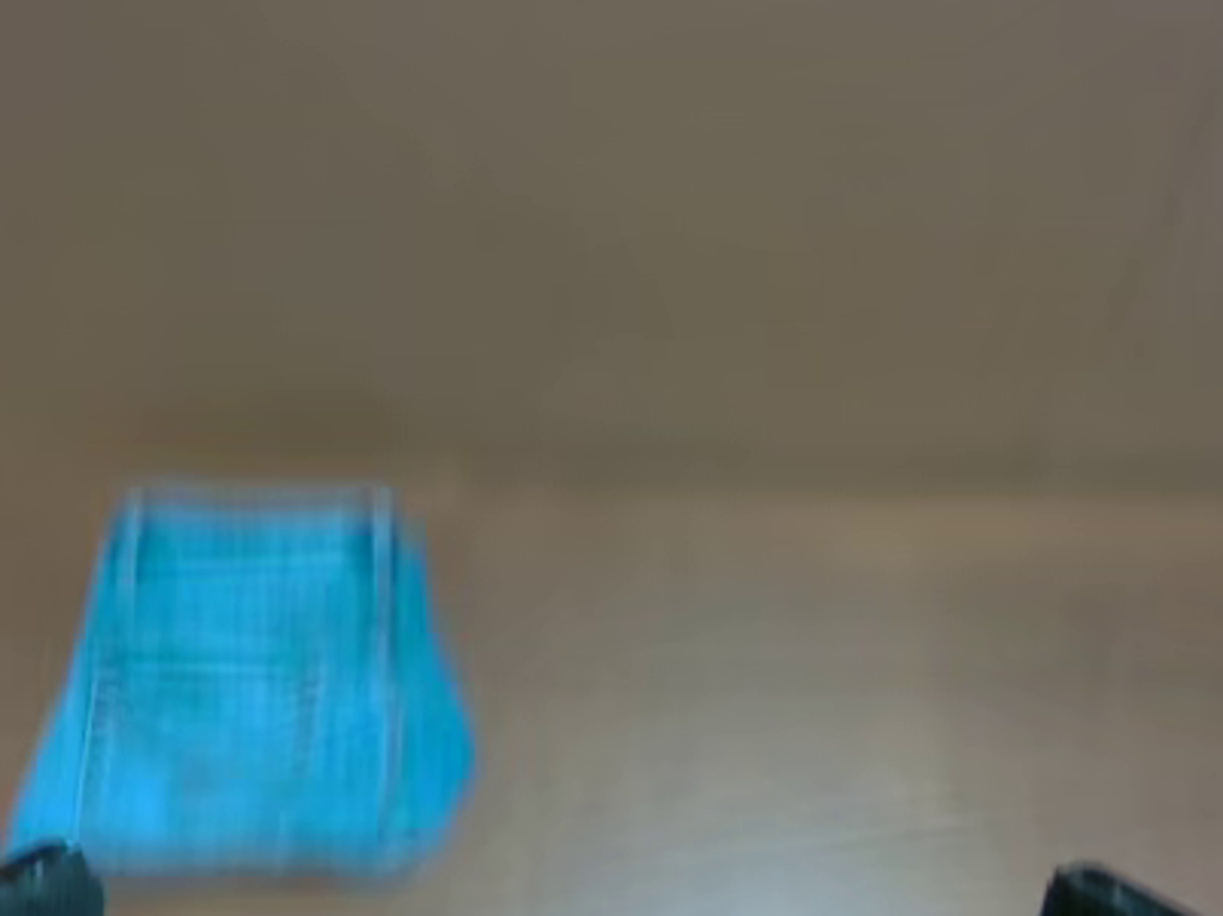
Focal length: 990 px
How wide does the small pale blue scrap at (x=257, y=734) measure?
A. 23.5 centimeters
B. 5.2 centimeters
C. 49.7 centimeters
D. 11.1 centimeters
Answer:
A
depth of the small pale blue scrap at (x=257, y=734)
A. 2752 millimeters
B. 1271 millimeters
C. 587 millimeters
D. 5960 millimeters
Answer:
C
